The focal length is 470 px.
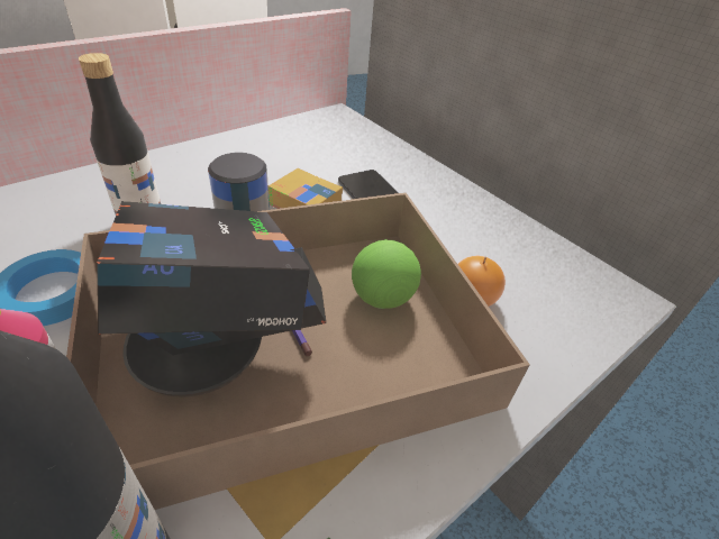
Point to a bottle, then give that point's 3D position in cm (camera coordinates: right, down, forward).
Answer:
(117,138), at (-28.5, -15.4, 54.9)

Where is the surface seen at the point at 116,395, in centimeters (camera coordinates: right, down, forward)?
(-24.1, 12.5, 46.2)

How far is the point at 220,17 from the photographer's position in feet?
4.380

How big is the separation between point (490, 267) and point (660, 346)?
40.4cm

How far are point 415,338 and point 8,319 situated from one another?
390 mm

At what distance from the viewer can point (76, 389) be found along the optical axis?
0.686 feet

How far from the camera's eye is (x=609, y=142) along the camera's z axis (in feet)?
2.287

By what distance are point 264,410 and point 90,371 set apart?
173mm

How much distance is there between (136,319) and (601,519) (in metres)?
1.399

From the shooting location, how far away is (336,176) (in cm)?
80.4

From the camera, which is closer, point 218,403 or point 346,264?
point 218,403

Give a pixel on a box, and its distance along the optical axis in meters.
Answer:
[302, 190], 0.704 meters

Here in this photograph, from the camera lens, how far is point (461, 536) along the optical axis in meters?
1.216

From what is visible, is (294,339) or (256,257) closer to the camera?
(256,257)

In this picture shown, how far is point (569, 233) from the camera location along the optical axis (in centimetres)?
80.9

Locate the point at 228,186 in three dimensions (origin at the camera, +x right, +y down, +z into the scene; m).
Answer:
(-0.162, -0.102, 0.578)

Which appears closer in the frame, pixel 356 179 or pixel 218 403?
pixel 218 403

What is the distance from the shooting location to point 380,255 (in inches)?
20.79

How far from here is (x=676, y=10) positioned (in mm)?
574
